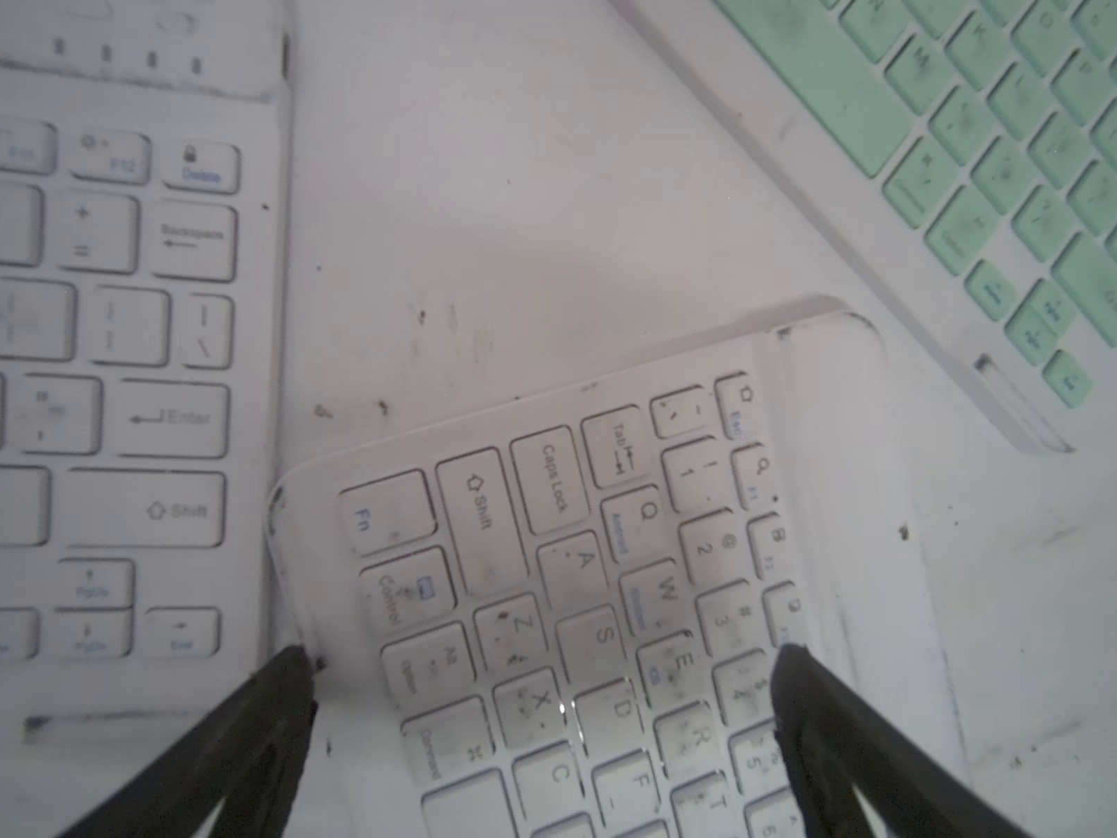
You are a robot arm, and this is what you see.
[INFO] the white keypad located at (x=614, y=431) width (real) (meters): 0.014
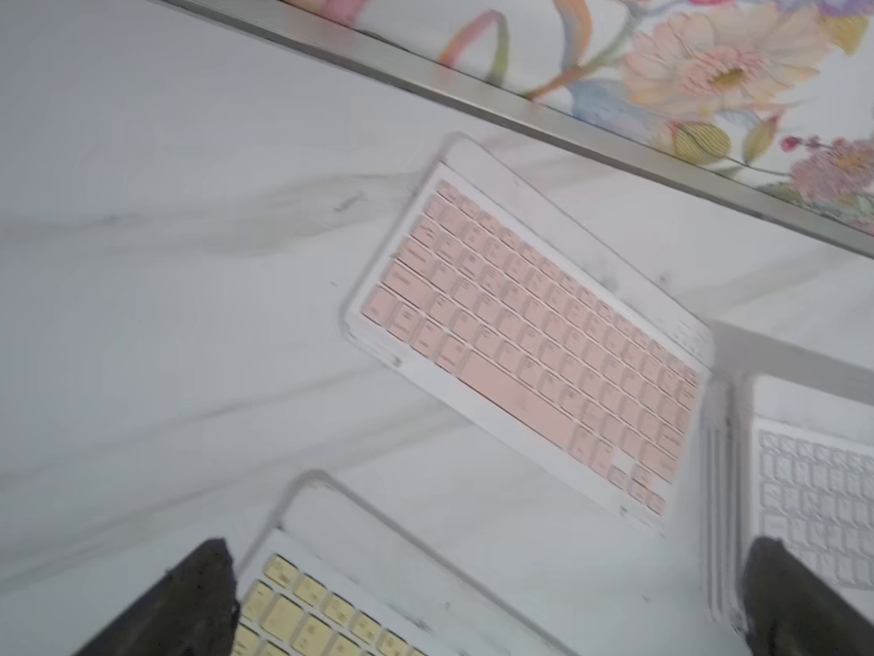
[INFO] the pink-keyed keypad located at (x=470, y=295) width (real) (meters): 0.098
